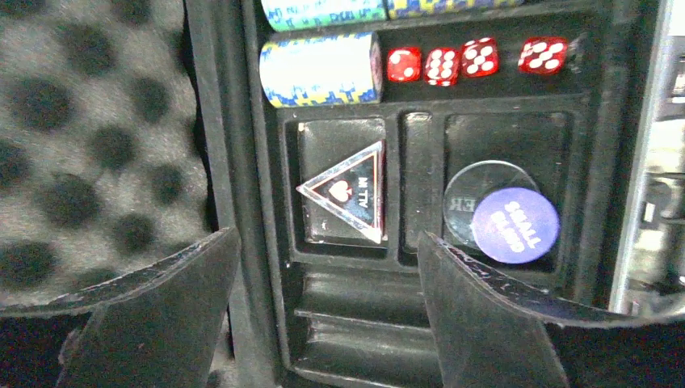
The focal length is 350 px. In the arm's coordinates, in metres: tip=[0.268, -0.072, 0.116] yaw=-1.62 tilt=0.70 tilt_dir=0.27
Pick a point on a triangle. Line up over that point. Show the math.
Triangle: at (346, 189)
Going straight down, the gripper lands at: (367, 193)
Gap right in the picture ~ -0.016 m
Gap up in the picture ~ 0.001 m
Picture right, in the arm's axes = (cos(yaw), sin(yaw)) = (cos(-1.62), sin(-1.62)) = (-0.049, -0.999)
Picture up, in the arm's axes = (-sin(yaw), cos(yaw)) = (0.999, -0.049)
Move = gap right * picture right + gap up * picture up = -0.016 * (-0.049, -0.999) + 0.001 * (0.999, -0.049) = (0.002, 0.016) m
Target = tip + move = (0.268, -0.072) + (0.002, 0.016) = (0.270, -0.056) m
Distance to move = sqrt(0.002**2 + 0.016**2) = 0.016 m
Already lined up (within 0.02 m)? 0.016 < 0.02, so yes
